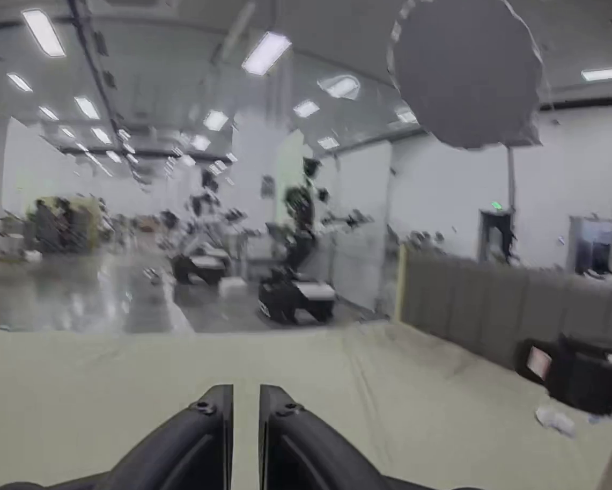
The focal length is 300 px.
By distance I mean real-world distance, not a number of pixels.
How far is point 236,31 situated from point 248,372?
565.8 cm

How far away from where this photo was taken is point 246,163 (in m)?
6.37

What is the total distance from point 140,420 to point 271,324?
7.381 ft

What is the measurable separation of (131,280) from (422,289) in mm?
3823

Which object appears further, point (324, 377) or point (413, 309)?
point (413, 309)

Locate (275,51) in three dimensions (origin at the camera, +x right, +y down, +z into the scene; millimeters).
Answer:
(-333, -2921, 4025)

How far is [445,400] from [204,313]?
2525 mm

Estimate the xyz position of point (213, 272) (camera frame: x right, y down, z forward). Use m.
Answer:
(-1.249, 0.372, 3.997)

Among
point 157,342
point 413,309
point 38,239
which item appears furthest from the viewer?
point 38,239

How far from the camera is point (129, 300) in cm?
288.2

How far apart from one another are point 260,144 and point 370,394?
6350mm

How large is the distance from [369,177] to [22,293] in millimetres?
4157

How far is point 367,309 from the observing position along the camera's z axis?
3.28 meters

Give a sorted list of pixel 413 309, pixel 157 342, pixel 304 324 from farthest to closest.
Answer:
pixel 304 324 > pixel 413 309 > pixel 157 342

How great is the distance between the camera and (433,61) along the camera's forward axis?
1.31 metres

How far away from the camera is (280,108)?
6.51 meters

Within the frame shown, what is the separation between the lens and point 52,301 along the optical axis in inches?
93.29

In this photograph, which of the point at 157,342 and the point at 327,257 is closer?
the point at 157,342

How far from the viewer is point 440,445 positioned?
1.732 feet

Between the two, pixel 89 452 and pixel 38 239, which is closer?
pixel 89 452

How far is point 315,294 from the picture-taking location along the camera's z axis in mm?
2801

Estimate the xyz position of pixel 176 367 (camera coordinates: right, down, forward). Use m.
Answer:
(-0.359, 0.352, 0.763)

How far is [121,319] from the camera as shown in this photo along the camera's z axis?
2.30 m
